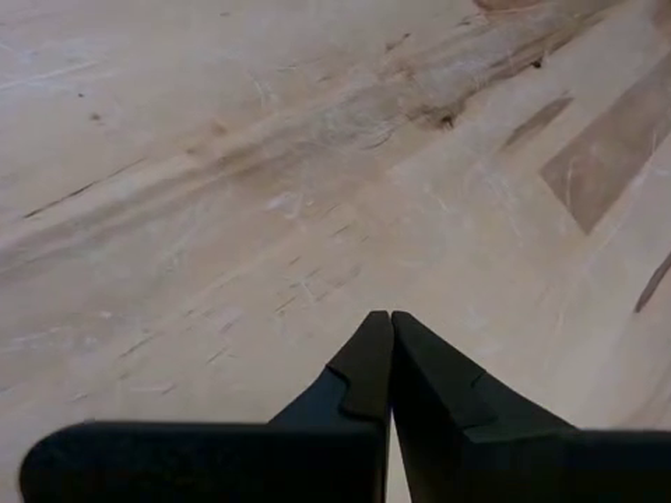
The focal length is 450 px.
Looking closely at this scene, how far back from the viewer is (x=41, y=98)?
14.0cm

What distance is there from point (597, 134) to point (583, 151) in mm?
26

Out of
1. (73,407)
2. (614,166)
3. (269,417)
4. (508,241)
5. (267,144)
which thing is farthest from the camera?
(614,166)

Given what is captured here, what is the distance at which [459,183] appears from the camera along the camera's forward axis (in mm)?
215

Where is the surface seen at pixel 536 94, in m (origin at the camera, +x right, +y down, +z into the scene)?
(0.121, -0.095, 0.274)

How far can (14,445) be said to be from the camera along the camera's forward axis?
0.361 ft

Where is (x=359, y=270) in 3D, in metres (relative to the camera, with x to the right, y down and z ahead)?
(0.009, 0.007, 0.173)

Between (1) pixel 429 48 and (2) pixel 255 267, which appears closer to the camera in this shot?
(2) pixel 255 267

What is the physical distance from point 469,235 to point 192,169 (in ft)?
0.402

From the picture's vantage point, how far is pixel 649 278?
10.23 inches

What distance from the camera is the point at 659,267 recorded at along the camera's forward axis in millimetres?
269

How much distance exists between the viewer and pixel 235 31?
0.184 m

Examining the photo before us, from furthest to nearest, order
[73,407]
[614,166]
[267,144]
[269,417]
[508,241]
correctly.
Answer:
[614,166] → [508,241] → [267,144] → [269,417] → [73,407]

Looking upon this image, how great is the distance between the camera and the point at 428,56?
0.780ft

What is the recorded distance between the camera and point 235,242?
0.504 feet

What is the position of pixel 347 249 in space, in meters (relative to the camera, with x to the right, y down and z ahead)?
(0.004, -0.001, 0.173)

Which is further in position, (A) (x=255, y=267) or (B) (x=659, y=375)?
(B) (x=659, y=375)

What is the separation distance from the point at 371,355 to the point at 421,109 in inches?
6.67

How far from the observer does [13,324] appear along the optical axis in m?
0.118

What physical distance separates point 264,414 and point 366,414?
0.287 feet

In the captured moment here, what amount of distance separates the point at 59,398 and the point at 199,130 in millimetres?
96

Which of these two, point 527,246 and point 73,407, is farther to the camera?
point 527,246

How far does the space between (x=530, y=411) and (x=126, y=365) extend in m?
0.108
